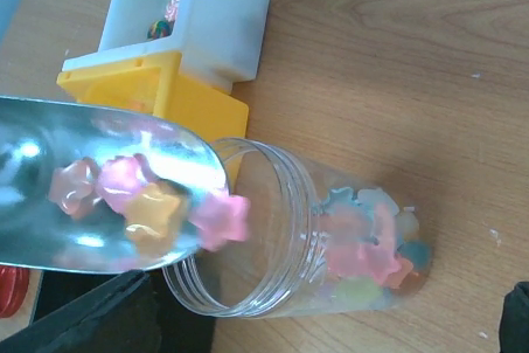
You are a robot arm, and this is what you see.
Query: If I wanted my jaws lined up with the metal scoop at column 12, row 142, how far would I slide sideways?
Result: For the metal scoop at column 12, row 142: 11.2 centimetres left.
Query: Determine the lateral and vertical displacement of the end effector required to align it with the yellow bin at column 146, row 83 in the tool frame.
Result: You'd move 12.2 centimetres left and 2.3 centimetres down.
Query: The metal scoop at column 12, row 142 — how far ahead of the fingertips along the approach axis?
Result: 6.9 centimetres from the fingertips.
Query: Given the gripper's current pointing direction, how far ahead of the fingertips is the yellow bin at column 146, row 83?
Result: I'd say 21.0 centimetres.
